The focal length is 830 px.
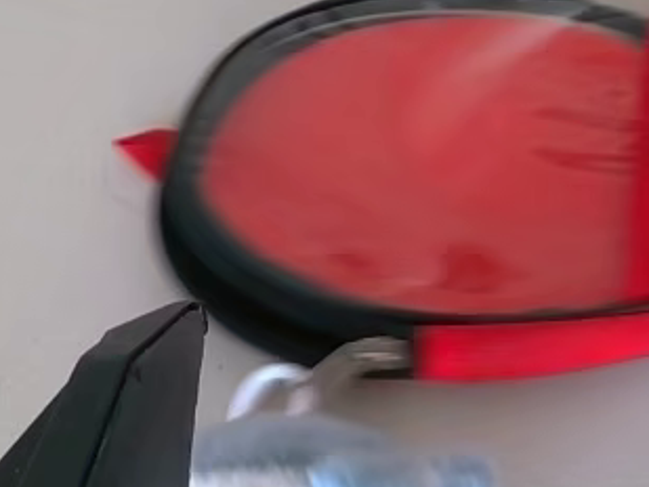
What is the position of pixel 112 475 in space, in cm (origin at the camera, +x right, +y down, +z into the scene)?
(-2.3, 2.5, 8.9)

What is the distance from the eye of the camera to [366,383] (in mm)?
264

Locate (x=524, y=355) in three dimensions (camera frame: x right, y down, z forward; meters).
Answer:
(0.060, 0.034, 0.246)

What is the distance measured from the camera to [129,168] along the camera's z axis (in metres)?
0.34

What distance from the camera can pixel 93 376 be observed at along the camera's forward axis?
0.324 feet

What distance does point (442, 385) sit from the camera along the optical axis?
262 mm

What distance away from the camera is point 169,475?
0.353 feet

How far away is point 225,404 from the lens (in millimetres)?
266

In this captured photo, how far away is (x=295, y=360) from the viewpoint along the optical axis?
269 millimetres

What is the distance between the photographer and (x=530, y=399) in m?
0.26

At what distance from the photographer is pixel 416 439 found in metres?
0.25
